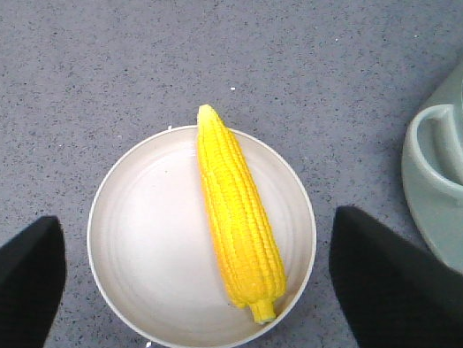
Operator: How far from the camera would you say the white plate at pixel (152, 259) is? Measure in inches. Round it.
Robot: 15 in.
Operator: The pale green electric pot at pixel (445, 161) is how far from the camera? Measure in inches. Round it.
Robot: 13 in.
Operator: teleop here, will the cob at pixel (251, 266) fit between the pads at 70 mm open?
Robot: Yes.
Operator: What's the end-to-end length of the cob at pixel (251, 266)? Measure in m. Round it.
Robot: 0.19 m.
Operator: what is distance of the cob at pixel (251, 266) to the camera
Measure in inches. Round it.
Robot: 13 in.
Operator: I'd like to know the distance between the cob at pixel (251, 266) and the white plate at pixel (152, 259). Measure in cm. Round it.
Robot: 9 cm.
